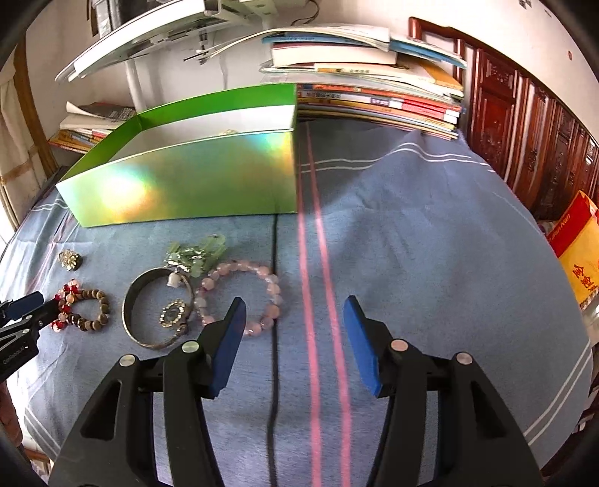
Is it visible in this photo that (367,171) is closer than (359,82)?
Yes

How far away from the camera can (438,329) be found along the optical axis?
0.116 meters

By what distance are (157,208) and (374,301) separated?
0.192 metres

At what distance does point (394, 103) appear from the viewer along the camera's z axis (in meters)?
0.284

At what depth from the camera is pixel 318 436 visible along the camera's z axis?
8.3cm

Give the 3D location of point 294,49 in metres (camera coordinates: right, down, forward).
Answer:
(-0.002, -0.249, 0.219)

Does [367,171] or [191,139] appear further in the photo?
[191,139]

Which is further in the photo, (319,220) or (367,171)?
(367,171)

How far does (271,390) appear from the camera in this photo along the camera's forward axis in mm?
102

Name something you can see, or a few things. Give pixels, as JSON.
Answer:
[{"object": "silver bangle", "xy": [150, 311]}, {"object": "dark wooden cabinet", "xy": [524, 149]}, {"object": "black cable", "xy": [274, 356]}, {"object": "pink bead bracelet", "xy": [258, 296]}, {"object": "small ring", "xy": [172, 313]}]

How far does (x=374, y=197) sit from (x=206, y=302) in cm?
15.5

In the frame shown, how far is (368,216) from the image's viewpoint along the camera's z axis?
175 millimetres

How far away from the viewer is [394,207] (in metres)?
0.183

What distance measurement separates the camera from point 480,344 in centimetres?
10.2

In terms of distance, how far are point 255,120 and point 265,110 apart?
0.021m

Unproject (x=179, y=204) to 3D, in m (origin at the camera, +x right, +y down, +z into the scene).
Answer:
(-0.100, -0.033, 0.178)

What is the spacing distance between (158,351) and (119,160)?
0.492 ft

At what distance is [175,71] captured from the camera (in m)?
0.402
